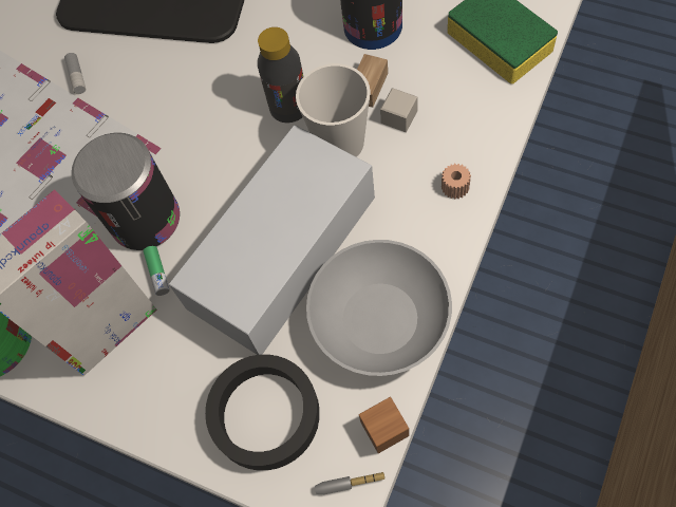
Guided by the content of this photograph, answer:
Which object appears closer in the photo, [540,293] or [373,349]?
[373,349]

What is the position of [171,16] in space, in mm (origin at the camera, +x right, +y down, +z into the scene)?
(-192, -274, 932)

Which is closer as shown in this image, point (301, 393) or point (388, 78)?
point (301, 393)

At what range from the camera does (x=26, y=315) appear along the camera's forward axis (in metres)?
0.637

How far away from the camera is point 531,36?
0.848 metres

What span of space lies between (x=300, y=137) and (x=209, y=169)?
0.407 feet

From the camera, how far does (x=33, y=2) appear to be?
0.972 metres

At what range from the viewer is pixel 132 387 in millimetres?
758

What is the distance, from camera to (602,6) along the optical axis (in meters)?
1.759

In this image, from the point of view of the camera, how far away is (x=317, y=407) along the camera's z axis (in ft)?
2.346

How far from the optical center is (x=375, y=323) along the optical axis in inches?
29.90

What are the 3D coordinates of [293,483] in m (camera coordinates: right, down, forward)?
(-0.039, 0.202, 0.708)

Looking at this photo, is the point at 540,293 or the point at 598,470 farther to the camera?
the point at 540,293

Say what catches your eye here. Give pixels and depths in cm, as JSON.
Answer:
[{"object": "battery", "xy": [156, 270], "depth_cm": 79.1}, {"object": "cube", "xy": [398, 110], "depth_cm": 82.8}, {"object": "plug", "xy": [345, 483], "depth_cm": 69.4}]

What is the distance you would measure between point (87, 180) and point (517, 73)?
0.449m

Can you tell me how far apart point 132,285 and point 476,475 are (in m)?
0.842

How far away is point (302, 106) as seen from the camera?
78.6 cm

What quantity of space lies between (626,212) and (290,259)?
1.018m
